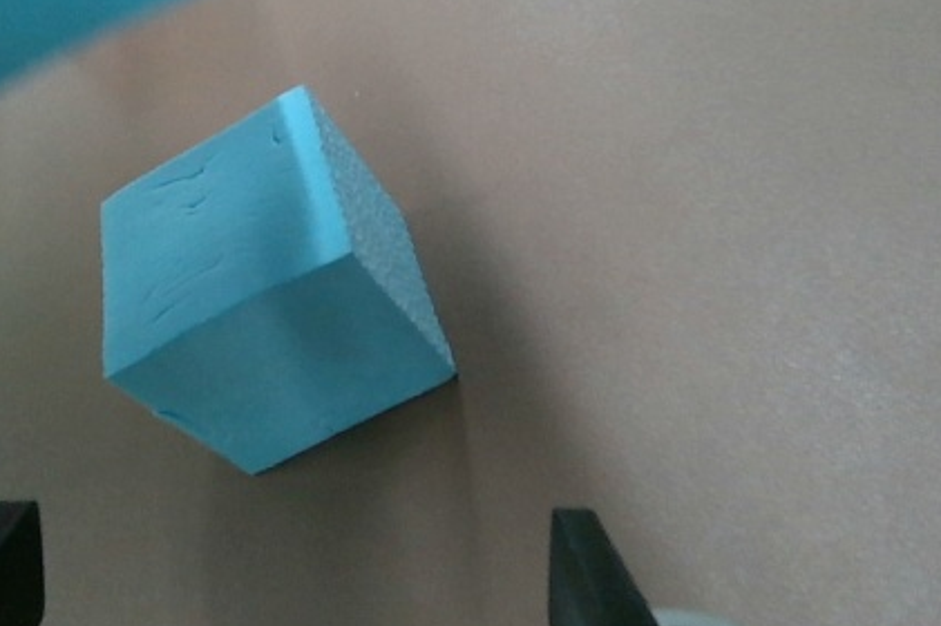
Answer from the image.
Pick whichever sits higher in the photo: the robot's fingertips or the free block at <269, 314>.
the free block at <269, 314>

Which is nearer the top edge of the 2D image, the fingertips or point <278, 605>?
the fingertips

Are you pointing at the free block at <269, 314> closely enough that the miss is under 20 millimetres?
no

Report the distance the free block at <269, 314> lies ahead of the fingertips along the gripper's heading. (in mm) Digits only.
28

